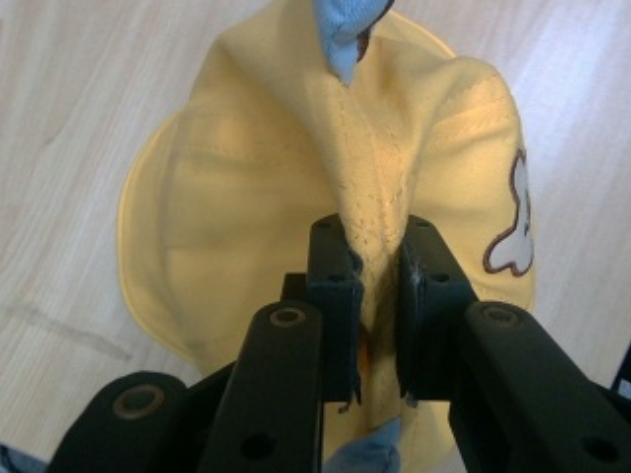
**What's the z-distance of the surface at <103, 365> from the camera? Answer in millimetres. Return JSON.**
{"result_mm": 257}

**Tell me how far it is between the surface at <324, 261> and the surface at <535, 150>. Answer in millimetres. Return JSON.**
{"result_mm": 197}

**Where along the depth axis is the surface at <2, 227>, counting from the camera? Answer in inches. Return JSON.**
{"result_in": 10.1}

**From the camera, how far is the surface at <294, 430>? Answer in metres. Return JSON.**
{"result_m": 0.051}

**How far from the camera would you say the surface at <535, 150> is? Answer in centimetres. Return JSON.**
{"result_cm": 23.4}

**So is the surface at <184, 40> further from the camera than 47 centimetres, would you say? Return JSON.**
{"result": false}

